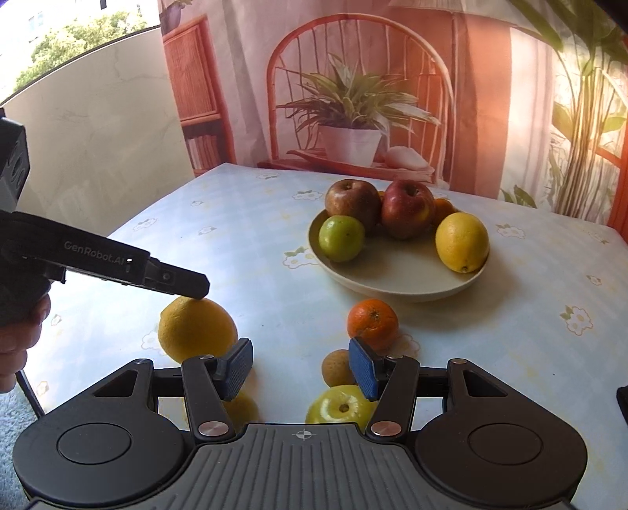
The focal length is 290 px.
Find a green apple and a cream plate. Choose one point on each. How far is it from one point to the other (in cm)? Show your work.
Green apple: at (340, 237), depth ≈ 27.3 cm
Cream plate: at (392, 281), depth ≈ 26.5 cm
Gap across the image ≈ 6.3 cm
Depth gap = 27.3 - 26.5 = 0.8 cm
Distance = √(gap across the image² + depth gap²) = √(6.3² + 0.8²) = 6.4 cm
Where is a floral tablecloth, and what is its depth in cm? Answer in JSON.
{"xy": [235, 235], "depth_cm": 37.5}
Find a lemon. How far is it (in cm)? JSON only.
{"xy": [462, 242], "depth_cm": 23.3}
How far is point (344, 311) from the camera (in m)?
0.250
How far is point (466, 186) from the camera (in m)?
0.516
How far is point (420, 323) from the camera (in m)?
0.228
